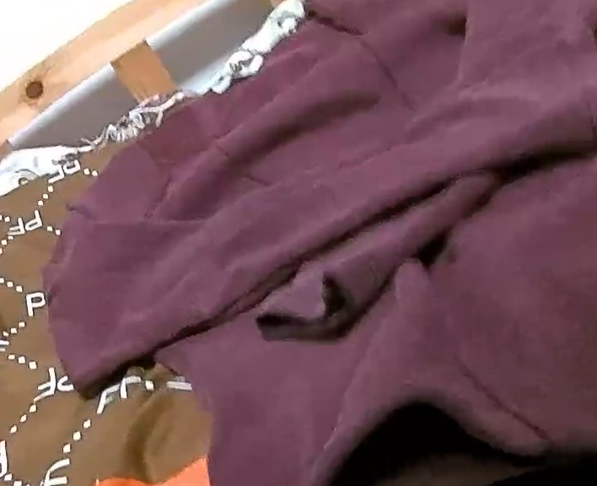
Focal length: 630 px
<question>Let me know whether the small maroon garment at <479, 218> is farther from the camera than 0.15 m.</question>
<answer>Yes</answer>
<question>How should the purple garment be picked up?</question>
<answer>Gently pinch a fold and lift slowly.</answer>
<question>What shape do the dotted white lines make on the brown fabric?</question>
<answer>They run diagonally and cross to form a diamond-like lattice.</answer>
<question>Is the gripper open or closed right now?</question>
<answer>I can't tell, because no gripper is visible in the photo.</answer>
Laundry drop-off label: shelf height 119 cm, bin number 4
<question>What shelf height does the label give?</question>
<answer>119 cm</answer>
